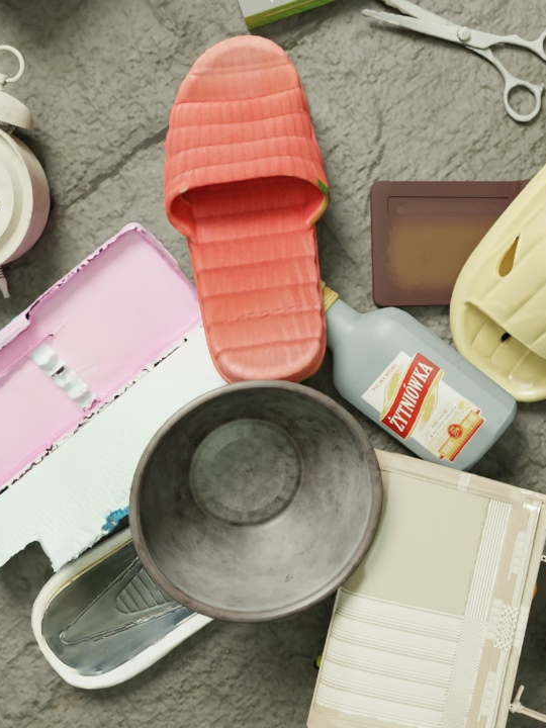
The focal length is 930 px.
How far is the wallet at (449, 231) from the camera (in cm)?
64.7
